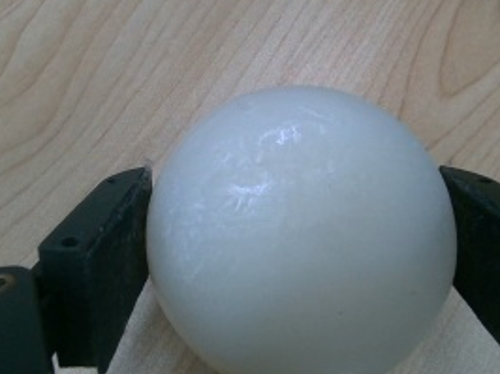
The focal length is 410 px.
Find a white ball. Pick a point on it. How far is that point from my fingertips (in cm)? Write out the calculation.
Where the fingertips would meet: pixel (285, 196), depth ≈ 11.4 cm
White ball: pixel (301, 220), depth ≈ 6.9 cm
Forward = object depth - fingertip depth = 6.9 - 11.4 = -4.5 cm
Right of the fingertips ≈ -0.1 cm
Down from the fingertips ≈ 0.1 cm
Distance = sqrt(forward^2 + right^2 + down^2) = sqrt((-4.5)^2 + (-0.1)^2 + 0.1^2) = 4.5 cm
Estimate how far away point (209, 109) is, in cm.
12.5
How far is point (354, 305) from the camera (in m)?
0.07
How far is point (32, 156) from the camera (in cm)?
12.2
